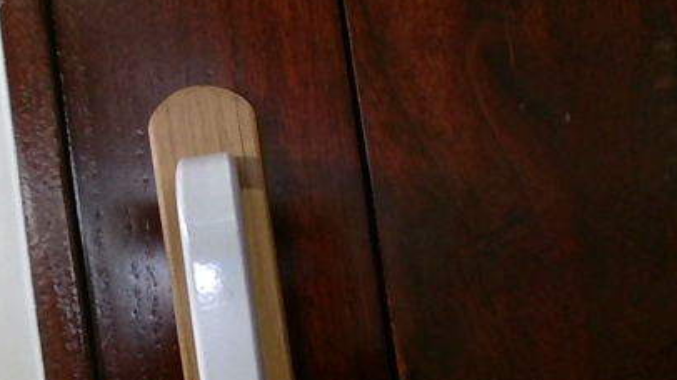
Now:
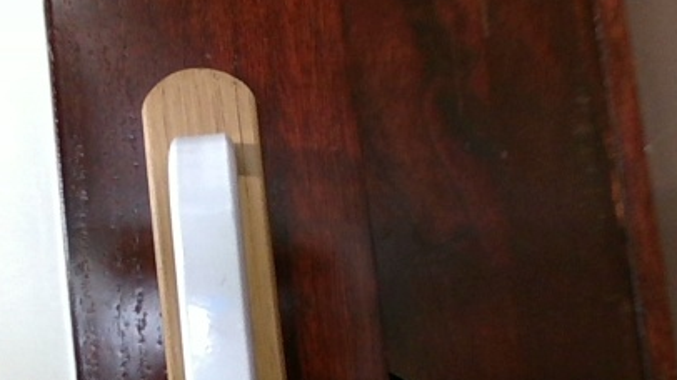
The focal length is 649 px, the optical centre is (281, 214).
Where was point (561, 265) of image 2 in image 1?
[640, 253]
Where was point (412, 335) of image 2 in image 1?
[458, 344]
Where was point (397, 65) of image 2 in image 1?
[432, 10]
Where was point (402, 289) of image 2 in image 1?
[445, 287]
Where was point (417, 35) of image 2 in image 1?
out of view
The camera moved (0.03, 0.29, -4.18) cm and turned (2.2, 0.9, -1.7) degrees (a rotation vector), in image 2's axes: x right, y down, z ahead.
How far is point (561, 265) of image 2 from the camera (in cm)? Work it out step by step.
In image 1: (640, 253)
Lens distortion: small
With the camera's turn undone = (640, 253) rotated by (-2.2, -0.9, 1.7) degrees = (626, 288)
Disparity in x = 626 - 561 = 65 px
Pixels from centre = 626 - 281 = 345 px
Depth = (focal length * move right - pixels from centre * move ahead) / disparity = (649 * 0.03 - 345 * (-4.18)) / 65 = (19.47 - (-1442.1)) / 65 = 1461.57 / 65 = 22.5 cm
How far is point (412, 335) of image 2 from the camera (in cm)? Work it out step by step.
In image 1: (458, 344)
Lens distortion: small
With the camera's turn undone = (458, 344) rotated by (-2.2, -0.9, 1.7) degrees = (444, 375)
Disparity in y = 375 - 335 = 40 px
Pixels from centre = 375 - 214 = 161 px
Depth = (focal length * move down - pixels from centre * move ahead) / disparity = (649 * 0.29 - 161 * (-4.18)) / 40 = (188.21 - (-672.98)) / 40 = 861.19 / 40 = 21.5 cm
